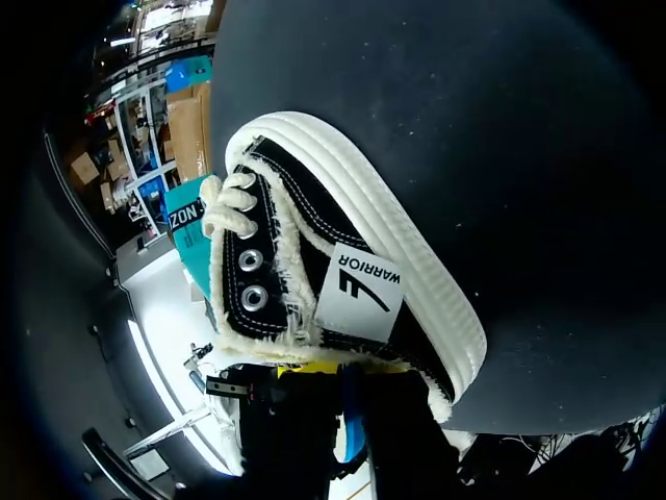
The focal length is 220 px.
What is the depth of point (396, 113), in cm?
8.8
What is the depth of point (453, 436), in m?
0.177
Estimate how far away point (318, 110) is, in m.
0.122
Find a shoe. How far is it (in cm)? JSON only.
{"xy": [302, 197], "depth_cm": 10.4}
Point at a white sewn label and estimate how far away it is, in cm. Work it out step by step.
Pixel: (361, 292)
Edge pixels: (348, 334), (374, 255)
Size in pixels = sqrt((374 - 348)**2 + (334 - 255)**2) = 83 px
Actual size ~ 3.6 cm
Depth = focal length * actual size / size in pixels = 220 * 3.6 / 83 = 9.5 cm
